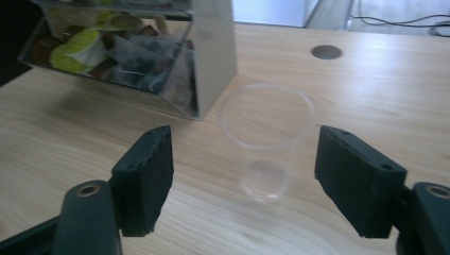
Estimate how far from the lens the cup located at (267, 112) is. (in millimeters) -> It's about 201 millimetres away.
the cup located at (267, 112) how wide
(in millimeters) -> About 57 millimetres across.
Actual length of the cup located at (267, 112), please. (in millimeters) -> About 98 millimetres, I think.
